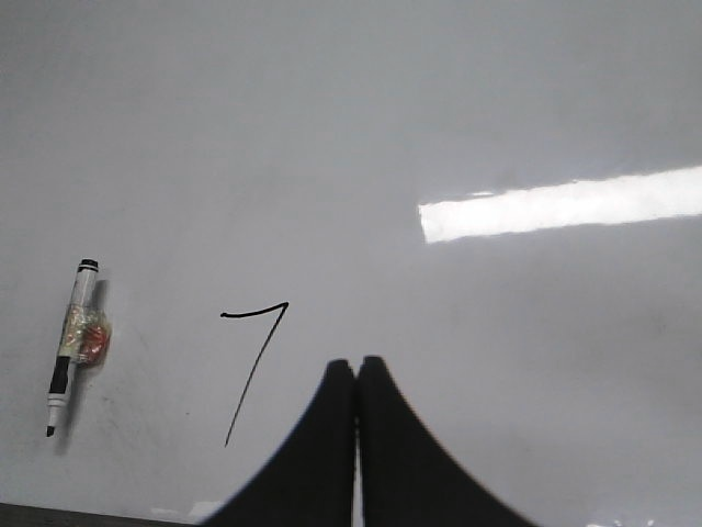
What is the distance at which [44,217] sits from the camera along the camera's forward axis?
523 millimetres

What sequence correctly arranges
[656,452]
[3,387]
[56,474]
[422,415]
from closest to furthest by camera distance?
[656,452], [422,415], [56,474], [3,387]

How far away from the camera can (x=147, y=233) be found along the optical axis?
1.552 feet

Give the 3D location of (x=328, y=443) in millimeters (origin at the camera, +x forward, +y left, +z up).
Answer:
(81, 4, -29)

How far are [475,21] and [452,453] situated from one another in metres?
0.335

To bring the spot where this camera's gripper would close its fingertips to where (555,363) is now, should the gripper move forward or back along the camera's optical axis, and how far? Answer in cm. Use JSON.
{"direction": "forward", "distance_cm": 20.7}

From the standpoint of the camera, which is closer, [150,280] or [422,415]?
[422,415]

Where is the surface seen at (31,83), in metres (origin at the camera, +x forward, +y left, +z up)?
(0.617, 0.369, 0.191)

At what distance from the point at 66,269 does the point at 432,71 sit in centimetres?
36.5

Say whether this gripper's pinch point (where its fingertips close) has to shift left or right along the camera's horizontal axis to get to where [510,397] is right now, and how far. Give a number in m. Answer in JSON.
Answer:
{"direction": "right", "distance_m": 0.093}

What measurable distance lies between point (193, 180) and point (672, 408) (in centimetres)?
39.7

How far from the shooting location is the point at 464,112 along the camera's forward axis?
16.36 inches

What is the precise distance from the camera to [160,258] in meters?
0.457

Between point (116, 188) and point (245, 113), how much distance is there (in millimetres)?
141

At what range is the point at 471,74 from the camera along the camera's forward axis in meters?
0.427

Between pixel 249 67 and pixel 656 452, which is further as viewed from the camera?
pixel 249 67

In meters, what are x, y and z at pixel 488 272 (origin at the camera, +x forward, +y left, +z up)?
(0.360, -0.089, -0.014)

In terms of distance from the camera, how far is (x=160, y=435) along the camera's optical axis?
1.286 feet

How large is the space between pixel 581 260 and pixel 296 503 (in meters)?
0.317

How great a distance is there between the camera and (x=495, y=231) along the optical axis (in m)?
0.370

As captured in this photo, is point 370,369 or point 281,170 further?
point 281,170

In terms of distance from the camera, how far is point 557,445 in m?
0.307

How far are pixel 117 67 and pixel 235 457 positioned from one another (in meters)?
0.432

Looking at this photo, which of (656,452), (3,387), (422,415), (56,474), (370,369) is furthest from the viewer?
(3,387)

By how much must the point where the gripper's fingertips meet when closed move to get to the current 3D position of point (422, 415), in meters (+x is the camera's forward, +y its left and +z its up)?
(0.221, -0.042, -0.071)

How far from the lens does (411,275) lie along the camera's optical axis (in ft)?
1.238

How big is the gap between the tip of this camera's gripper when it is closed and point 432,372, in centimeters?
23.9
